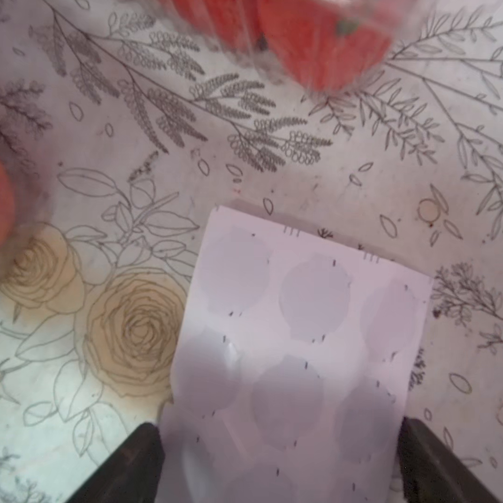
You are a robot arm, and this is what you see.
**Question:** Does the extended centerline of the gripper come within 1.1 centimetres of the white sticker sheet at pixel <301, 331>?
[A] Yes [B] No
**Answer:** B

